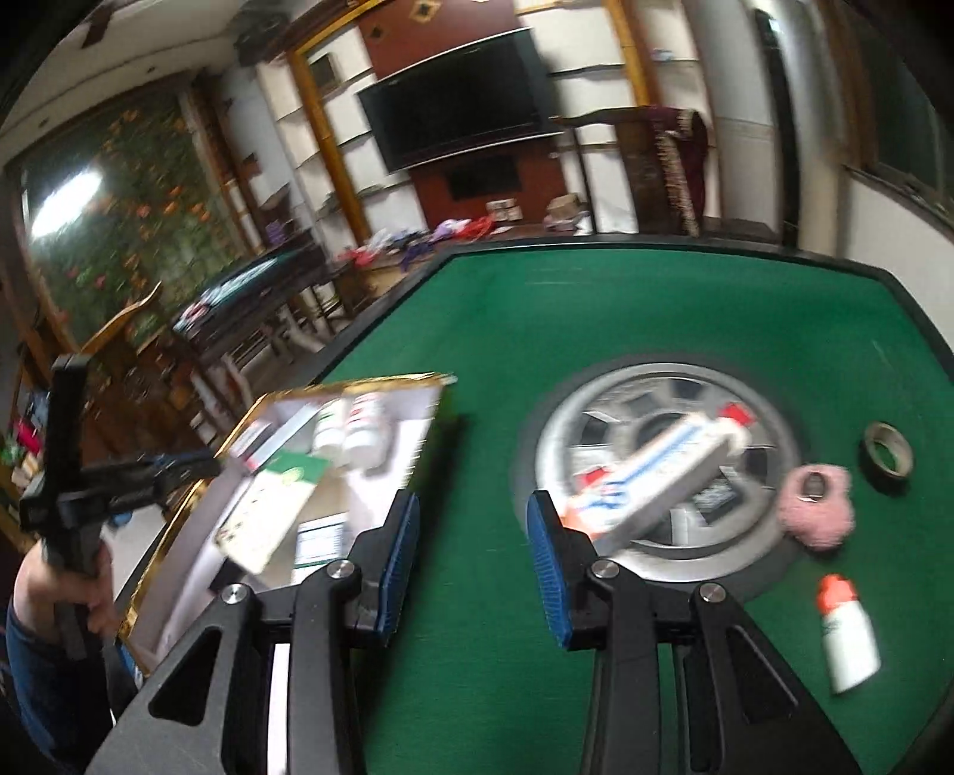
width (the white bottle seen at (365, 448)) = 0.037 m.
